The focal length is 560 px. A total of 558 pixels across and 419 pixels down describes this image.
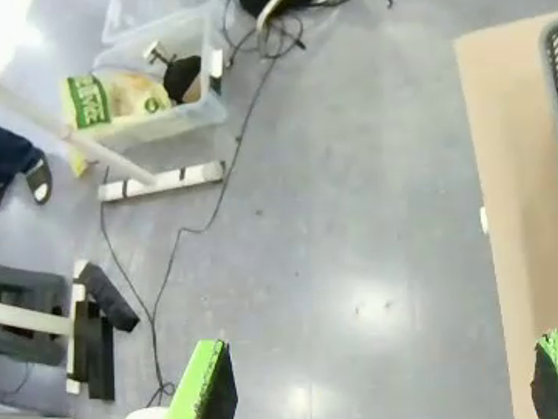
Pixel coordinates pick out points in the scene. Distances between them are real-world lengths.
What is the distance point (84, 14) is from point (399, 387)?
2.17m

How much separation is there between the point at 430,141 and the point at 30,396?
1.70 m

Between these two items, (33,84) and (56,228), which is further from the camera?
(33,84)

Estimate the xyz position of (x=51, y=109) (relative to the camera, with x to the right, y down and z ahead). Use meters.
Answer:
(-1.036, -0.430, 2.370)

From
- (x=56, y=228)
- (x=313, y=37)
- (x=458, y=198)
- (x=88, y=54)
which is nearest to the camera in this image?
(x=458, y=198)

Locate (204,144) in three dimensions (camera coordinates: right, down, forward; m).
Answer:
(-0.247, -0.210, 1.830)

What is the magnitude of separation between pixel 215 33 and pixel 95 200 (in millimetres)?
756

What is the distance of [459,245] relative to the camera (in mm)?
1354

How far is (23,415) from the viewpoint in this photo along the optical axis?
5.176 feet

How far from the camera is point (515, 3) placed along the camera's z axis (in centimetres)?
144.5

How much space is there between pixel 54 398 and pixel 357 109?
1.46 meters

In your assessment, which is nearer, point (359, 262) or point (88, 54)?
point (359, 262)

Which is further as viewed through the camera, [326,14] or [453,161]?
[326,14]

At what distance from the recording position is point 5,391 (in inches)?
78.52

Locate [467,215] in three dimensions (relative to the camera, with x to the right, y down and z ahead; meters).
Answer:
(0.475, 0.019, 1.363)

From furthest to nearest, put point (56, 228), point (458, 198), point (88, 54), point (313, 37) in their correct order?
1. point (88, 54)
2. point (56, 228)
3. point (313, 37)
4. point (458, 198)

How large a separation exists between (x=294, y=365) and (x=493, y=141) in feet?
3.57

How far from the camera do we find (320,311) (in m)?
1.48

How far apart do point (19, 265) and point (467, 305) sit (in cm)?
175.0

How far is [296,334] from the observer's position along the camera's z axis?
4.919 feet

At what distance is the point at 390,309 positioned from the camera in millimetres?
1396

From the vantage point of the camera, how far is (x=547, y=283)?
461 millimetres

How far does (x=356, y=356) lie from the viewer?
4.608 feet
